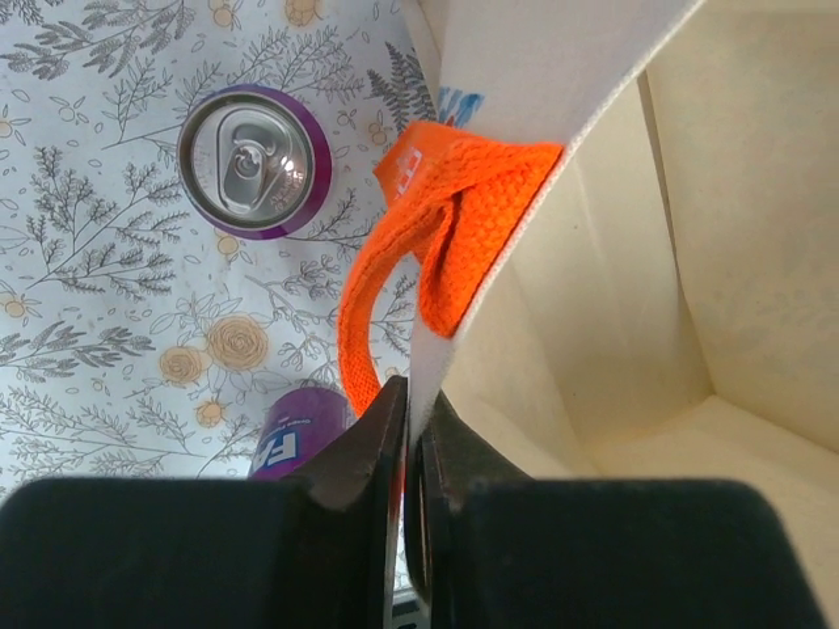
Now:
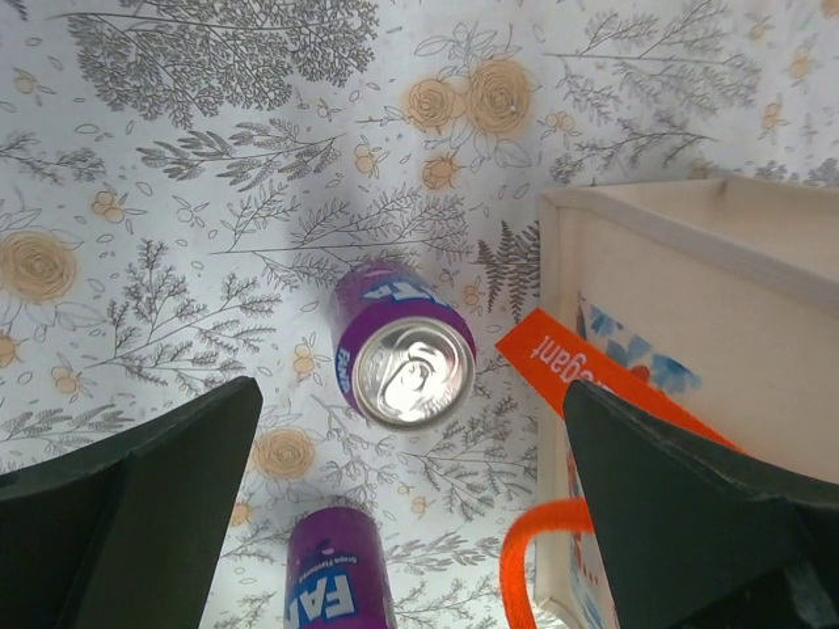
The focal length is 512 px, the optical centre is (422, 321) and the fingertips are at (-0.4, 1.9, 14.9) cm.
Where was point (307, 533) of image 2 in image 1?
[272, 414]
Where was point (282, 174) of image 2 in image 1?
[145, 49]
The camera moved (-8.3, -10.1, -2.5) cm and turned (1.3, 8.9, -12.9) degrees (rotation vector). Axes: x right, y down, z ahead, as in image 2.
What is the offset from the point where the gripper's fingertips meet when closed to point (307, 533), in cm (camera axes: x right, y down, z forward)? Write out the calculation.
In image 1: (272, 414)
Lens distortion: small
Without the rotation = (272, 414) rotated by (-1.3, -8.9, 12.9) degrees = (161, 385)
Disparity in y = 385 - 533 = -148 px
Pixels from centre = 385 - 321 = 64 px
Depth = (focal length * move down - pixels from centre * move ahead) / disparity = (512 * (-10.1) - 64 * (-2.5)) / (-148) = (-5171.2 - (-160)) / (-148) = -5011.2 / (-148) = 33.9 cm
Right of the camera ≈ -7.7 cm
Down from the camera ≈ 14.2 cm
From the fingertips = (right, down, depth) - fingertips = (-7.7, 14.2, 33.9) - (-0.4, 1.9, 14.9) = (-7.3, 12.3, 19.0) cm
Between the fingers? no
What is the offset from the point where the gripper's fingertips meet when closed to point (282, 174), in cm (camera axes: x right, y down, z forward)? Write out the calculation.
In image 1: (145, 49)
Lens distortion: small
Without the rotation = (145, 49) rotated by (-1.3, -8.9, 12.9) degrees = (113, -29)
Disparity in y = -29 - 174 = -203 px
Pixels from centre = -29 - 321 = -350 px
Depth = (focal length * move down - pixels from centre * move ahead) / disparity = (512 * (-10.1) - (-350) * (-2.5)) / (-203) = (-5171.2 - 875) / (-203) = -6046.2 / (-203) = 29.8 cm
Right of the camera = (x - centre x) * depth / focal length = (282 - 422) * 29.8 / 512 = -8.1 cm
Down from the camera = (y - centre y) * depth / focal length = (174 - 321) * 29.8 / 512 = -8.6 cm
From the fingertips = (right, down, depth) - fingertips = (-8.1, -8.6, 29.8) - (-0.4, 1.9, 14.9) = (-7.7, -10.5, 14.9) cm
Between the fingers? no
